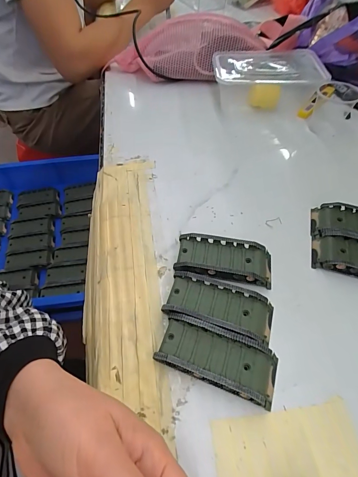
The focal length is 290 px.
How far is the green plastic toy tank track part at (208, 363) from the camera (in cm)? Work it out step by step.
Edges: (164, 335), (274, 384)
Physical size ≈ 10.3 cm
Apparent size = sqrt((274 - 164)^2 + (384 - 335)^2) = 120 px
Depth = focal length * physical size / apparent size = 290 * 10.3 / 120 = 24.9 cm
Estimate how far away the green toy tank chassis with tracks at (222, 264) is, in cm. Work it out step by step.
Edges: (179, 248), (271, 267)
Physical size ≈ 9.9 cm
Apparent size = sqrt((271 - 179)^2 + (267 - 248)^2) = 94 px
Depth = focal length * physical size / apparent size = 290 * 9.9 / 94 = 30.5 cm
